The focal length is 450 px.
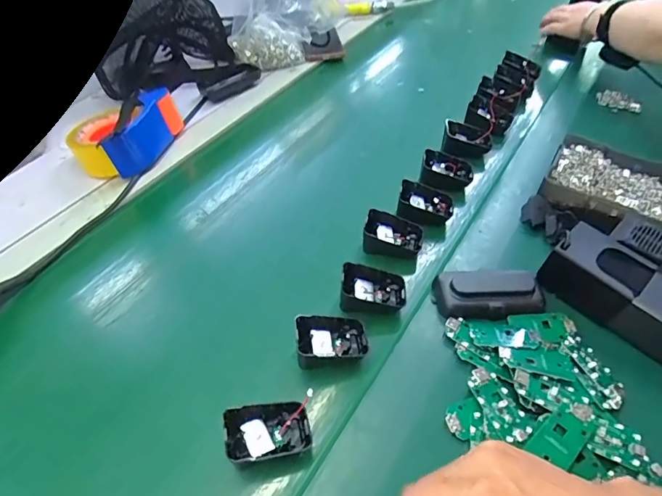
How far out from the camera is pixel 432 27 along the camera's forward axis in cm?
110.4

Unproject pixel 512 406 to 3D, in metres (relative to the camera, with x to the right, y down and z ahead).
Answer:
(0.156, 0.136, 0.382)

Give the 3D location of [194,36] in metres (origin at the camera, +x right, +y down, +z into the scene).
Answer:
(-0.253, -0.393, 0.827)

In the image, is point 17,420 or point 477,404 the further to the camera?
point 17,420

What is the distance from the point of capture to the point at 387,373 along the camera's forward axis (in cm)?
42.2

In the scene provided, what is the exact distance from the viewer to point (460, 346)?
0.422 m

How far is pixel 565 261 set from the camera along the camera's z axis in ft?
1.440

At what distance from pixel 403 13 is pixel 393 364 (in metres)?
0.897

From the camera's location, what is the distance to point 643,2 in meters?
0.651

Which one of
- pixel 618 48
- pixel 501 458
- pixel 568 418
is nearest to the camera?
pixel 501 458

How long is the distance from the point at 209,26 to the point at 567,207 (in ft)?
2.209

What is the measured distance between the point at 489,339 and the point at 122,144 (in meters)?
0.522

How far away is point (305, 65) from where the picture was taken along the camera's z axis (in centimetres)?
85.5

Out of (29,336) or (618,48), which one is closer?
(29,336)

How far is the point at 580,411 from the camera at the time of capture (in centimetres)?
36.7

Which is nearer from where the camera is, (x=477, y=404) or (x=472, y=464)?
(x=472, y=464)

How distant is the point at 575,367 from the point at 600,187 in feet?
0.874

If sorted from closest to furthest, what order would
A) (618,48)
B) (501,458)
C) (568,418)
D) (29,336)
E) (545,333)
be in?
(501,458), (568,418), (545,333), (29,336), (618,48)

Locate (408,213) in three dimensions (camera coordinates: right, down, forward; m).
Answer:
(0.093, -0.041, 0.535)

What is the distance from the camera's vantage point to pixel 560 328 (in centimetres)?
44.1

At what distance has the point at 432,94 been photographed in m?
0.949

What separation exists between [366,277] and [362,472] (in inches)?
7.38

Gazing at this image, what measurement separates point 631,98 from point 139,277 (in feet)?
2.550
